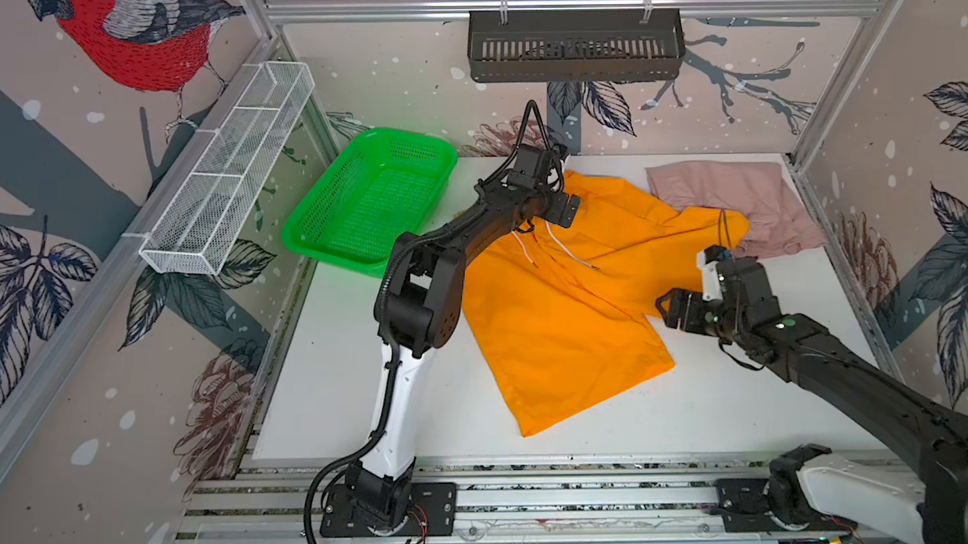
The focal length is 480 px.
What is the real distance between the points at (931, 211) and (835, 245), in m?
0.307
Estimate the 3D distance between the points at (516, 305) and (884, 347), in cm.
73.7
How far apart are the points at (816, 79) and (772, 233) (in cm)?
36.7
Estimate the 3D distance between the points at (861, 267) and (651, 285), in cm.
46.6
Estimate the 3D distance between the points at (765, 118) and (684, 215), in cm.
36.5
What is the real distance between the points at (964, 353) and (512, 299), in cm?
76.7
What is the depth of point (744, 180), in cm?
113.3
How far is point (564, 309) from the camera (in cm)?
94.8
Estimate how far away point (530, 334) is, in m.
0.920
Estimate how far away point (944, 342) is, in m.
0.816
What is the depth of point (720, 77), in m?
1.102
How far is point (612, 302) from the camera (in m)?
0.958
